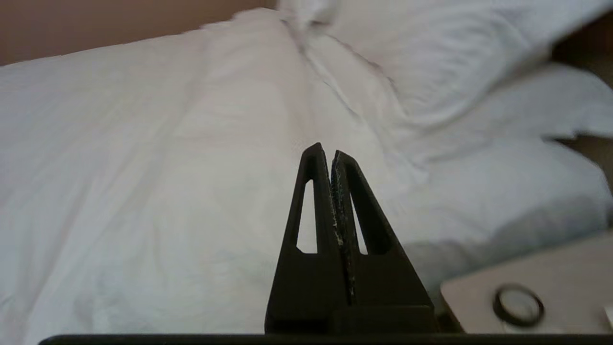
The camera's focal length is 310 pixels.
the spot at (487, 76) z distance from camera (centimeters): 49.7
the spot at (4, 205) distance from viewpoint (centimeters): 49.9
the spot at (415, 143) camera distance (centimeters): 52.7
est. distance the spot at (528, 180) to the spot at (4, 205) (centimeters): 86.9
